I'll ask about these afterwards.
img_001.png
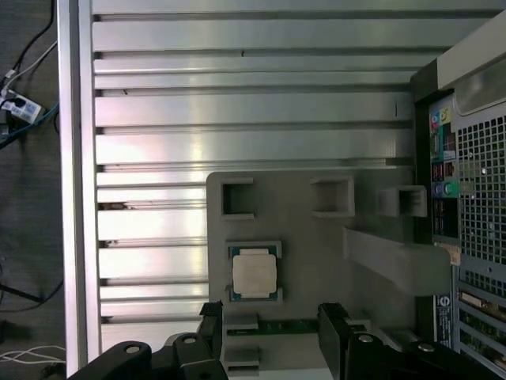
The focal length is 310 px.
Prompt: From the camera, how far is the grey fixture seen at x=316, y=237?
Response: 32.4 centimetres.

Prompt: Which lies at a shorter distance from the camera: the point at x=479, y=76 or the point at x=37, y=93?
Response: The point at x=479, y=76.

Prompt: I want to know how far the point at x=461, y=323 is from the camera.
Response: 30.3 centimetres.

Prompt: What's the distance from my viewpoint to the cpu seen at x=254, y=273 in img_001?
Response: 30.7 centimetres.

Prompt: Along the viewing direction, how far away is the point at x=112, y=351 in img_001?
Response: 9.6 centimetres.

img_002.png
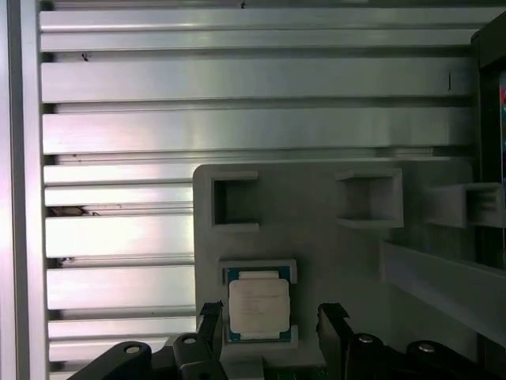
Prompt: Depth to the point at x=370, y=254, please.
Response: 23.8 centimetres.

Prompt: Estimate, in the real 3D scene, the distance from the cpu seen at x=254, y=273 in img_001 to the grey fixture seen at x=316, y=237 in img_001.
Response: 7.4 centimetres.

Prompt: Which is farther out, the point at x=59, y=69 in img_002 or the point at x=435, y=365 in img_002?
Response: The point at x=59, y=69 in img_002.

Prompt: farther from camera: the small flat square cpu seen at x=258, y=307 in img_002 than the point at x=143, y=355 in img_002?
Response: Yes.

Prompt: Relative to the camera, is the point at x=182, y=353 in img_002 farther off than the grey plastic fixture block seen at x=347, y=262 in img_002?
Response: No.

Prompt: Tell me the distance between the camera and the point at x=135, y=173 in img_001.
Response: 32.6 centimetres.

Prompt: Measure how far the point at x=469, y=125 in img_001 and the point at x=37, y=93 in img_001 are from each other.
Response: 132.6 centimetres.

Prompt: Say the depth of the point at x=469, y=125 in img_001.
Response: 26.0 centimetres.

